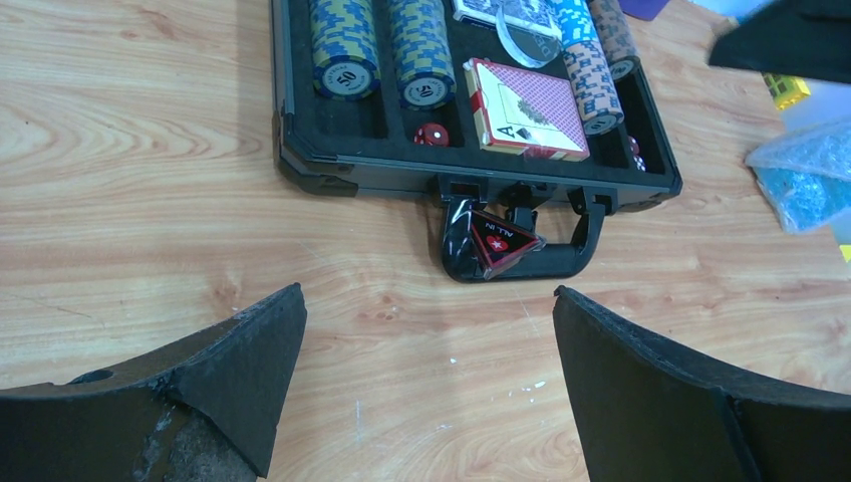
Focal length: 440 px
From fingertips to the handle near (572, 261), what's the distance?
Options: 41 centimetres | 20 centimetres | 5 centimetres | 10 centimetres
20 centimetres
Quick sanity check: is the triangular tag near (502, 241) closer than 24 centimetres to the end effector tips?
Options: Yes | No
Yes
